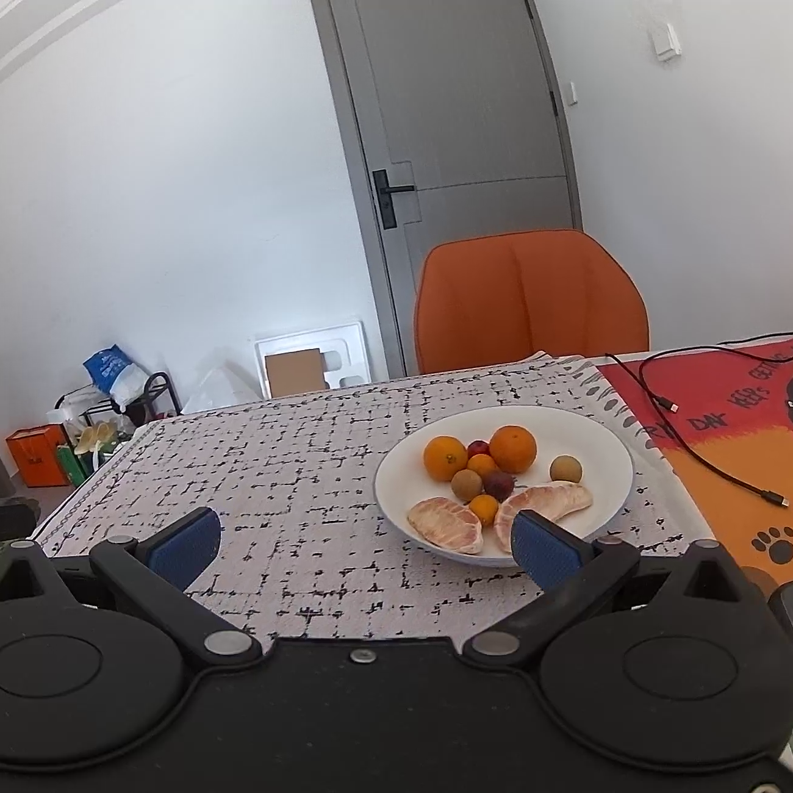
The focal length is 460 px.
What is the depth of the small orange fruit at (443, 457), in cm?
38.7
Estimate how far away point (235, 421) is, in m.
0.62
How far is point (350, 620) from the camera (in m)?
0.27
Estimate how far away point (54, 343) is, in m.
1.95
